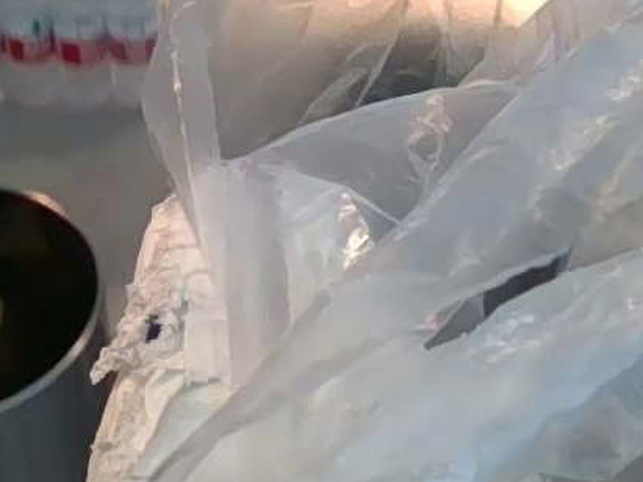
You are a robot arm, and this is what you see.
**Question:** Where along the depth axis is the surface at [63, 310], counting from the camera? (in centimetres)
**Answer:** 65.4 cm

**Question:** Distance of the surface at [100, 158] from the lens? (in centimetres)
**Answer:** 111.1 cm

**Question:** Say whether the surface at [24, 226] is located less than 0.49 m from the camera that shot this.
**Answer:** no

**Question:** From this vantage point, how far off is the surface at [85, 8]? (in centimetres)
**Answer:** 109.2 cm

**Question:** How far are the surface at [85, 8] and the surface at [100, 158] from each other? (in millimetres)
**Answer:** 165 mm

